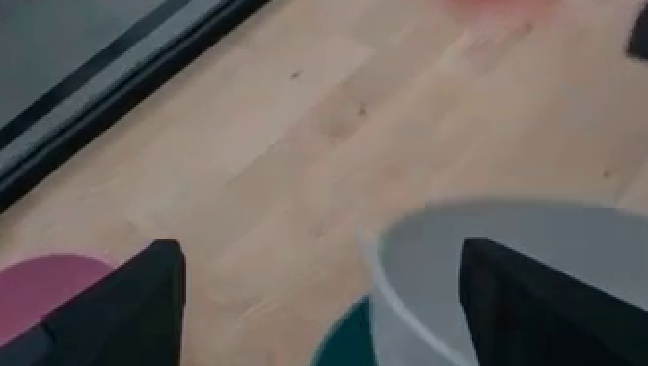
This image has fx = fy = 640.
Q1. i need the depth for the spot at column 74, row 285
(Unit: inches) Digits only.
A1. 15.1

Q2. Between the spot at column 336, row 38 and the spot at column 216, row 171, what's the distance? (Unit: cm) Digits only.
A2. 16.1

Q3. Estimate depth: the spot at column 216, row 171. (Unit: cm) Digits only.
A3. 48.4

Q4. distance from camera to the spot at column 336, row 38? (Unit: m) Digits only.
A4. 0.548

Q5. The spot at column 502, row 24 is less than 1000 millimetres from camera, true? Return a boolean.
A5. True

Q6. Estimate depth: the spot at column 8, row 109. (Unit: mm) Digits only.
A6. 1696

